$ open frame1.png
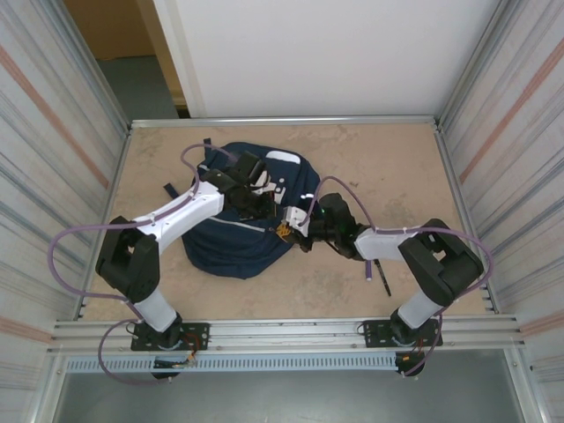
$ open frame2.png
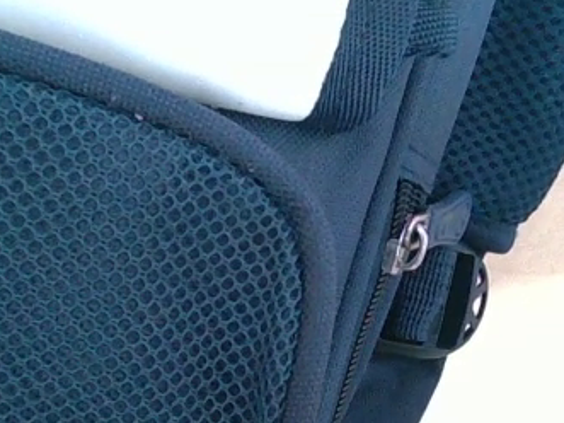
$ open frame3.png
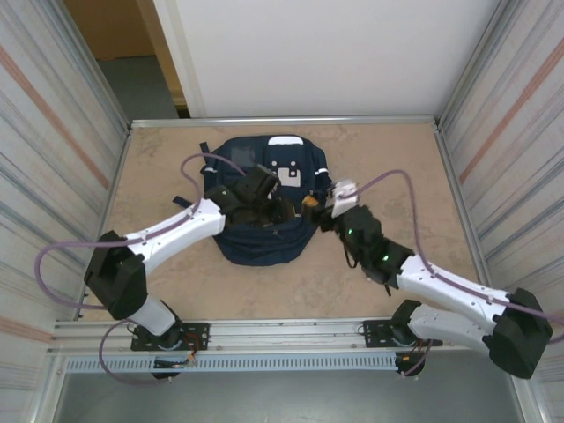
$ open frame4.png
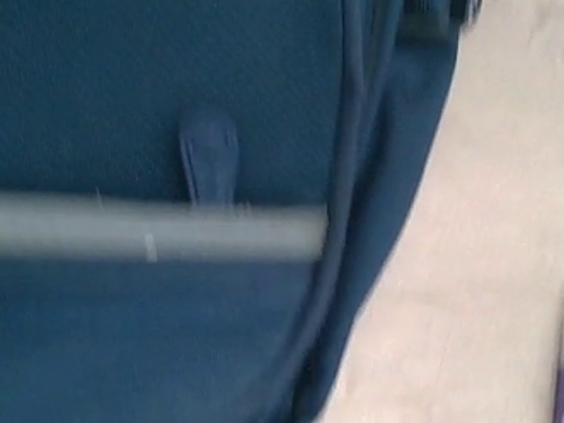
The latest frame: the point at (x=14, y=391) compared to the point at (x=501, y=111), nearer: point at (x=14, y=391)
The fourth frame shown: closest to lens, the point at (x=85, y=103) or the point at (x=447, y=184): point at (x=85, y=103)
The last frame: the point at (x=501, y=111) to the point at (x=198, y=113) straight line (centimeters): 19.2
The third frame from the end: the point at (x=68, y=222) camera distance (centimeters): 8.5
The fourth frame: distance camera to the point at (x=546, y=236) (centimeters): 32.0
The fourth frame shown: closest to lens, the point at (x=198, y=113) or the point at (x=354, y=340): point at (x=198, y=113)
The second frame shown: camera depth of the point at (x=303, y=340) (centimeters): 8.8
